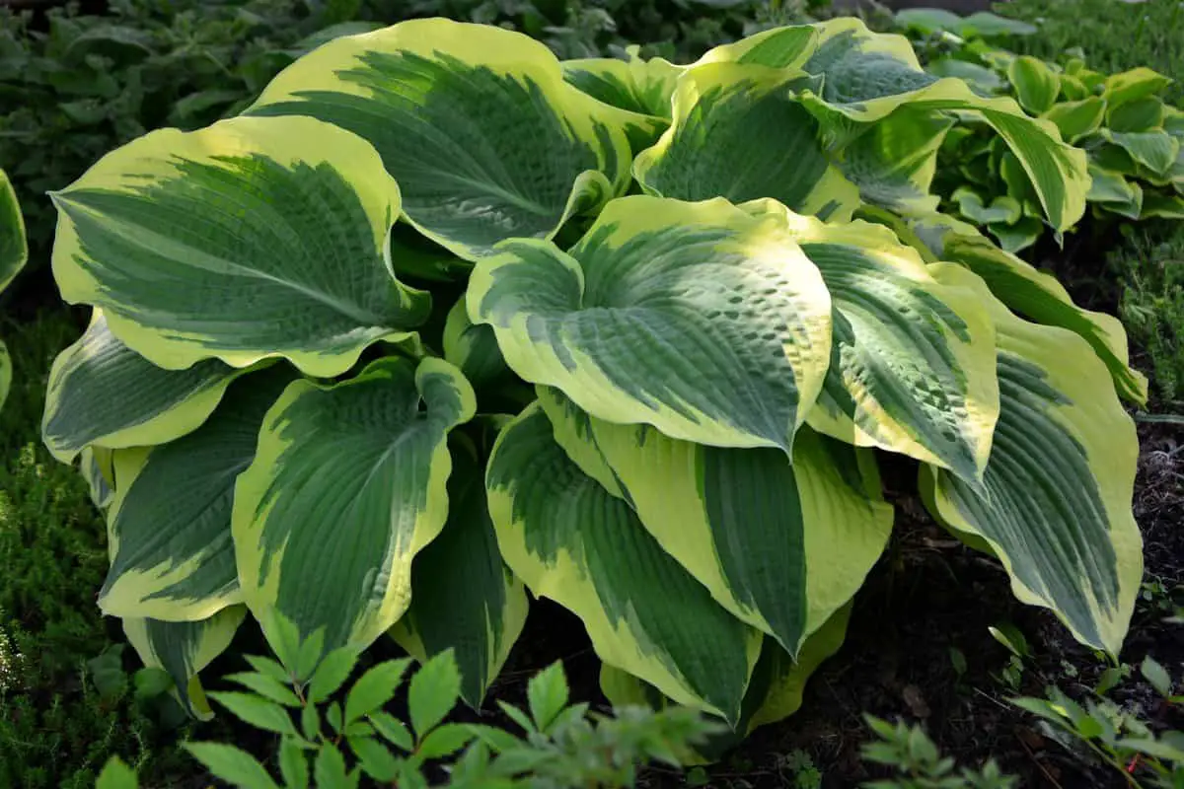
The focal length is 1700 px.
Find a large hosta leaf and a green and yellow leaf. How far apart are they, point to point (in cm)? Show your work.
Large hosta leaf: at (464, 125), depth ~ 139.7 cm
Green and yellow leaf: at (1053, 476), depth ~ 124.9 cm
Offset across the image ~ 52.5 cm
Depth offset = 139.7 - 124.9 = 14.8 cm
Straight-line distance = sqrt(offset across the image**2 + depth offset**2) = sqrt(52.5**2 + 14.8**2) = 54.5 cm
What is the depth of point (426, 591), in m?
1.282
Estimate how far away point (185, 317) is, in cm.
129.4
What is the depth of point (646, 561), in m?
1.213
